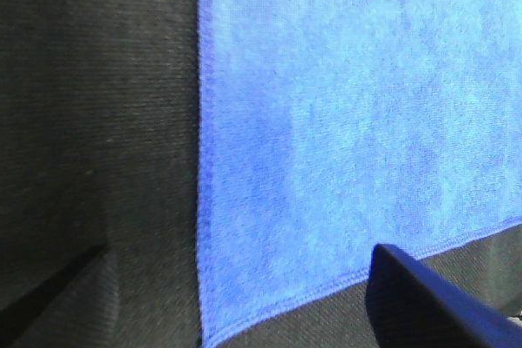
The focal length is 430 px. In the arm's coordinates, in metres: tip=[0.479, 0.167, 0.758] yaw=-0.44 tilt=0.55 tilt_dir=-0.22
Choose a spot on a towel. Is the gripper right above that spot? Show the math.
Towel: at (357, 104)
Going straight down, the gripper lands at: (195, 236)
Gap right in the picture ≈ 0.078 m
Gap up in the picture ≈ 0.041 m
Picture right, in the arm's axes = (cos(yaw), sin(yaw)) = (cos(-0.44), sin(-0.44)) = (0.905, -0.426)
Picture up, in the arm's axes = (-sin(yaw), cos(yaw)) = (0.426, 0.905)
Move = gap right · picture right + gap up · picture up = 0.078 · (0.905, -0.426) + 0.041 · (0.426, 0.905) = (0.088, 0.004) m
Target = tip + move = (0.479, 0.167) + (0.088, 0.004) = (0.567, 0.171) m
Length of the move = √(0.088² + 0.004²) = 0.088 m
Lined up (within 0.02 m)? 0.088 ≥ 0.02, so no
